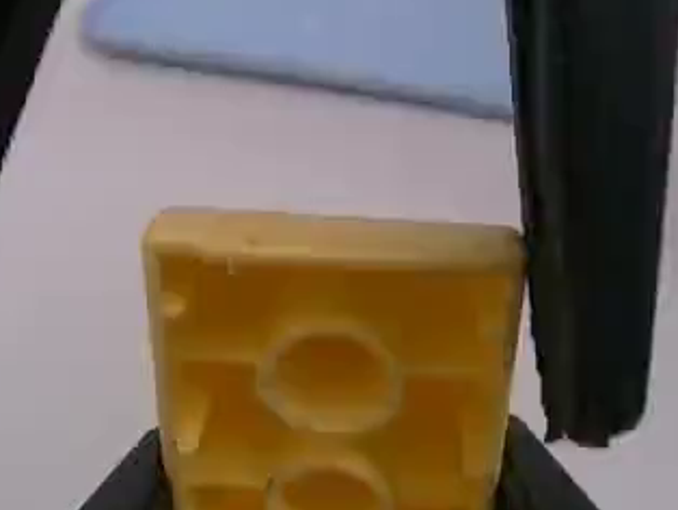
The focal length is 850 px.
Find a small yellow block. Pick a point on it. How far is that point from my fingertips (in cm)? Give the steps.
Where the fingertips would meet: pixel (333, 467), depth ≈ 9.5 cm
Small yellow block: pixel (333, 353), depth ≈ 7.4 cm
Ahead = object depth - fingertip depth = 7.4 - 9.5 = -2.1 cm
Right of the fingertips ≈ 0.0 cm
Down from the fingertips ≈ -1.8 cm
Total distance = √(ahead² + right² + down²) = √((-2.1)² + 0.0² + (-1.8)²) = 2.8 cm
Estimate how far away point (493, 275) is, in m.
0.07
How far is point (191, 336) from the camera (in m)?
0.07
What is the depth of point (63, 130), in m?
0.48
